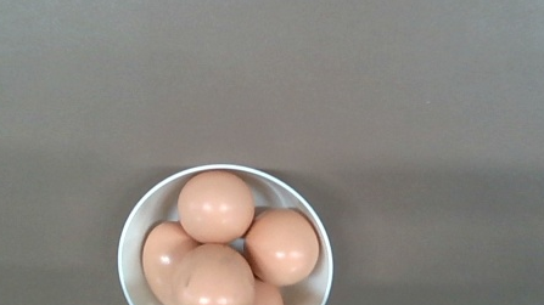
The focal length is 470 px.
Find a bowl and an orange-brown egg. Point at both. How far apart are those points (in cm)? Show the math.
Bowl: at (306, 298), depth ≈ 27.3 cm
Orange-brown egg: at (281, 239), depth ≈ 25.1 cm
Difference in the image plane ≈ 3.8 cm
Depth difference = 27.3 - 25.1 = 2.2 cm
Distance = √(difference in the image plane² + depth difference²) = √(3.8² + 2.2²) = 4.4 cm
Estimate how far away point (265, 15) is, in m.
0.263
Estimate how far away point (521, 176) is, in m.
0.284
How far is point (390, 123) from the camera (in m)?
0.277
